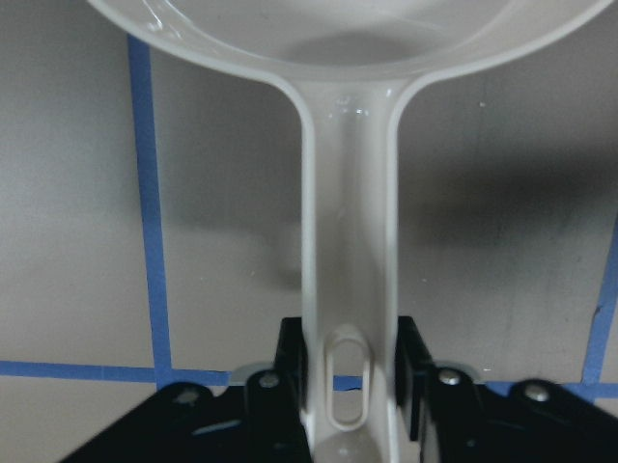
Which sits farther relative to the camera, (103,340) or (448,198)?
(103,340)

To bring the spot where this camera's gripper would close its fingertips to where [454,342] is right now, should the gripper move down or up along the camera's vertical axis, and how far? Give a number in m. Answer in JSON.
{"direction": "down", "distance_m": 0.022}

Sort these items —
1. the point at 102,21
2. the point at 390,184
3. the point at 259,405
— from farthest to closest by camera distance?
the point at 102,21, the point at 390,184, the point at 259,405

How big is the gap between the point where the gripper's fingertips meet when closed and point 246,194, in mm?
98

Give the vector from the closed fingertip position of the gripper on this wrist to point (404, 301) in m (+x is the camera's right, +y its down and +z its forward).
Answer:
(0.035, -0.001, 0.080)

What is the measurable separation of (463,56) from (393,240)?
3.94 inches

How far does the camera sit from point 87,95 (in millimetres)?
213

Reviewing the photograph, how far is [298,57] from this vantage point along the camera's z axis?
19.9 cm

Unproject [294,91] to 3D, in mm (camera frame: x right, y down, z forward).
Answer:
(-7, -47, 150)

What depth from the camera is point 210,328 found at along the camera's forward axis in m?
0.245

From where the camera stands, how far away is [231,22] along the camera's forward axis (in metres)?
0.194

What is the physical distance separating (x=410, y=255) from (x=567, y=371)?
0.113 metres

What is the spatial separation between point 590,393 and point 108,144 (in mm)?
289

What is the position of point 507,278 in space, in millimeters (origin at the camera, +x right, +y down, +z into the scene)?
(99, 25, 234)

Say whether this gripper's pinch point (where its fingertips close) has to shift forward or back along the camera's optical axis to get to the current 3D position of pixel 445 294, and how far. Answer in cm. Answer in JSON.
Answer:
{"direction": "forward", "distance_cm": 7.8}

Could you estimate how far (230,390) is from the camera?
113 mm

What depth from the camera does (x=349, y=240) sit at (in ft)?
0.515

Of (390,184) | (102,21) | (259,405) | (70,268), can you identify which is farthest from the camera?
(70,268)

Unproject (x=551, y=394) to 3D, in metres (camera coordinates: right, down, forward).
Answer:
(0.053, 0.037, 0.102)

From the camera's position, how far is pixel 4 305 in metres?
0.244

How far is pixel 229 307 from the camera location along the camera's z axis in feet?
0.792

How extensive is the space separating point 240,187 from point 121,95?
70mm

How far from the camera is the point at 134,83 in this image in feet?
0.692

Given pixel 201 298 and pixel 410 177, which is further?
pixel 201 298

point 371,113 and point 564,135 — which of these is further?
point 564,135

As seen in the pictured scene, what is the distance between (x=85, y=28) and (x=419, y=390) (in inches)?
8.17

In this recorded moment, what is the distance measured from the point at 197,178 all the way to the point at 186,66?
0.173ft
